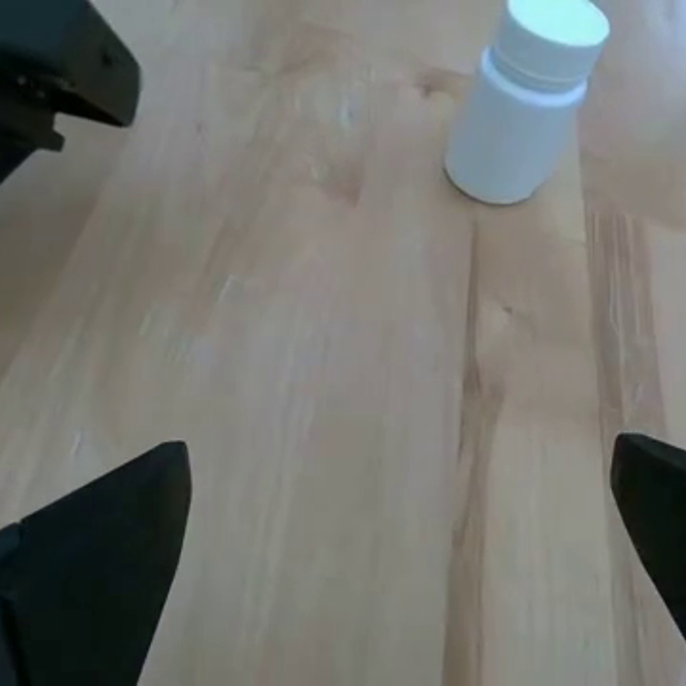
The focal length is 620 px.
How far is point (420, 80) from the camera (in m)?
0.29
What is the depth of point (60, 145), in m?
0.18
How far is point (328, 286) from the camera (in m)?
0.22
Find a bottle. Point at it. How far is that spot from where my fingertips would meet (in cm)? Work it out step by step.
Where the fingertips would meet: at (397, 458), depth ~ 11.0 cm
Bottle: at (511, 132), depth ~ 22.4 cm
Forward = object depth - fingertip depth = 22.4 - 11.0 = 11.4 cm
Right of the fingertips ~ 5.2 cm
Down from the fingertips ~ -9.8 cm
Straight-line distance = sqrt(forward**2 + right**2 + down**2) = sqrt(11.4**2 + 5.2**2 + (-9.8)**2) = 15.9 cm
